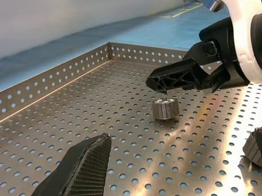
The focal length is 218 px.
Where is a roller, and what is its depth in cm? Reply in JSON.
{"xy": [165, 109], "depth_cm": 27.3}
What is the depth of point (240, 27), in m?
0.16
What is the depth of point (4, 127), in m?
0.29
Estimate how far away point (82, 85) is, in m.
0.38
